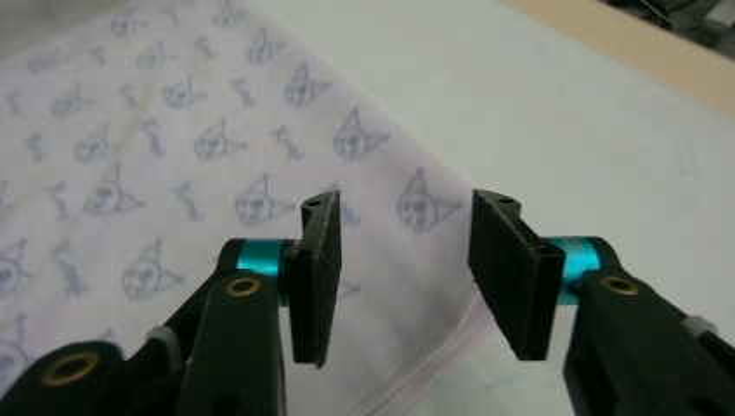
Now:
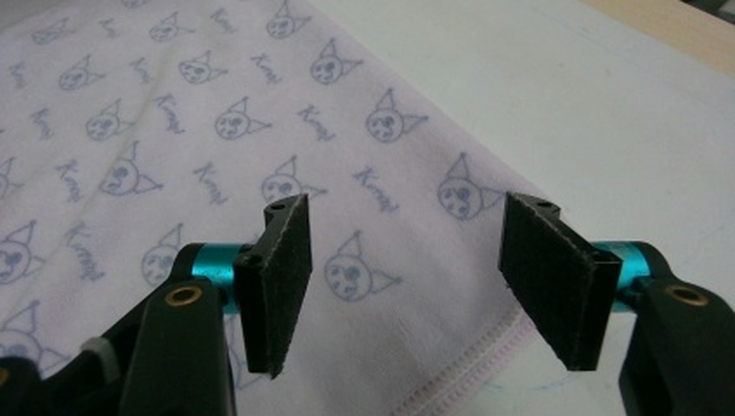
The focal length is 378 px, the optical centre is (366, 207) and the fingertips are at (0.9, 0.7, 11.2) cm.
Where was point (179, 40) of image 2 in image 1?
[164, 67]
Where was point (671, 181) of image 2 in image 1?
[618, 189]
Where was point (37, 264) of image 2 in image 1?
[26, 280]
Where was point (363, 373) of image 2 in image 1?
[322, 375]
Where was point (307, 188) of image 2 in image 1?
[277, 204]
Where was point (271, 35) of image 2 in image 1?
[249, 60]
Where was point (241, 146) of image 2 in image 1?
[218, 166]
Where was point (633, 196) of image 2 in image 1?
[581, 205]
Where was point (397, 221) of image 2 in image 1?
[359, 233]
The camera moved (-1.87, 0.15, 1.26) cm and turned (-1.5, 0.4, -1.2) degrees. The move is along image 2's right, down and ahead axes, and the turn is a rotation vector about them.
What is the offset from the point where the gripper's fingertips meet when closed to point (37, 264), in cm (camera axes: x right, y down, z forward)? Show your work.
Same point in image 1: (26, 280)
Lens distortion: small
Without the rotation = (26, 280) rotated by (1.5, -0.4, 1.2) degrees = (21, 263)
Shift in x = 21 − 37 = -16 px
Pixels from centre = 21 − 366 = -345 px
Depth = (focal length × move right − pixels from centre × move ahead) / shift = (378 × (-1.87) − (-345) × 1.26) / (-16) = (-706.86 − (-434.7)) / (-16) = -272.16 / (-16) = 17.0 cm
Right of the camera ≈ -15.0 cm
Down from the camera ≈ 2.6 cm
Offset = (right, down, depth) − fingertips = (-15.0, 2.6, 17.0) − (0.9, 0.7, 11.2) = (-15.9, 1.9, 5.8) cm
If I closed now, would that point be between the fingertips? no
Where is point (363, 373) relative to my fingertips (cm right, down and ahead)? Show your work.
Same point in image 1: (322, 375)
Lens distortion: small
Without the rotation = (322, 375) rotated by (1.5, -0.4, 1.2) degrees = (316, 362)
Shift in x = 316 − 363 = -47 px
Pixels from centre = 316 − 366 = -50 px
Depth = (focal length × move right − pixels from centre × move ahead) / shift = (378 × (-1.87) − (-50) × 1.26) / (-47) = (-706.86 − (-63)) / (-47) = -643.86 / (-47) = 13.7 cm
Right of the camera = (x − centre x) × depth / focal length = (363 − 366) × 13.7 / 378 = -0.1 cm
Down from the camera = (y − centre y) × depth / focal length = (373 − 207) × 13.7 / 378 = 6.0 cm
Offset = (right, down, depth) − fingertips = (-0.1, 6.0, 13.7) − (0.9, 0.7, 11.2) = (-1.0, 5.3, 2.5) cm
If I closed now, would that point be between the fingertips? no
